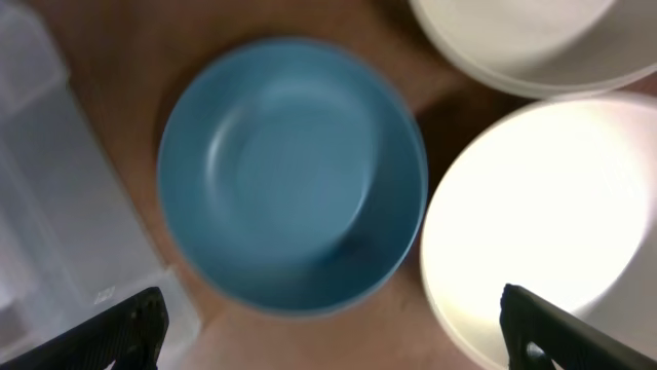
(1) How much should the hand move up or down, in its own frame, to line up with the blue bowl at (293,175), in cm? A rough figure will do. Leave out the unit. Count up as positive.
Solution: -4
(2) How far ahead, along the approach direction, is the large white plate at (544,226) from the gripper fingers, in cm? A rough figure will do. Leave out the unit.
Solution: 16
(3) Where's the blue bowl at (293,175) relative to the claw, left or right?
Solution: left
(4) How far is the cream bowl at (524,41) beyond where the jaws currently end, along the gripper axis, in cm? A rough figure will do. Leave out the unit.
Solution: 20
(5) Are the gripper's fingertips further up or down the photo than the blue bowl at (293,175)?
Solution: down
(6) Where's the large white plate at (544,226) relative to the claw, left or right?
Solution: right
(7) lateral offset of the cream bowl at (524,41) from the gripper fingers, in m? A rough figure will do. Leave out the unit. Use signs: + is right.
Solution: 0.15
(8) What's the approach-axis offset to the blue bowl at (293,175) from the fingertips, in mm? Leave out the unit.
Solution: 195
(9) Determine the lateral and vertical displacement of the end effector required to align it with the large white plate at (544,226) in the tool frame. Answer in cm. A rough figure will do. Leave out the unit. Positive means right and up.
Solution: (17, -7)
